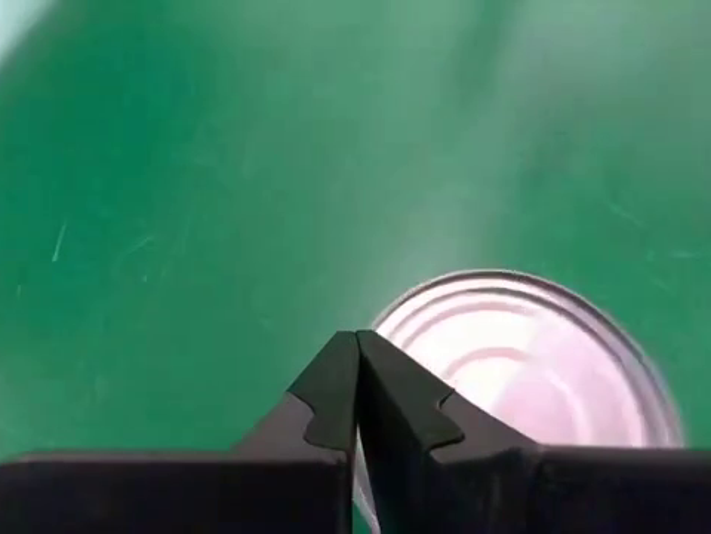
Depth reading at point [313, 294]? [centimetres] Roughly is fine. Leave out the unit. 16
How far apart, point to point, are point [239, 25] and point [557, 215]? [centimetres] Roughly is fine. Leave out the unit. 15
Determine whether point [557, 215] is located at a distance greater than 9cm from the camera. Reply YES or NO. YES.
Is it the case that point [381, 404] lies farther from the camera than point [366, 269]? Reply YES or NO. NO.
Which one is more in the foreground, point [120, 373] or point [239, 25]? point [120, 373]
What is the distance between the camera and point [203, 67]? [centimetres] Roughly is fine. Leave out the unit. 19
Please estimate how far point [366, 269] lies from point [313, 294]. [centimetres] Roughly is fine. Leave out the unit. 2
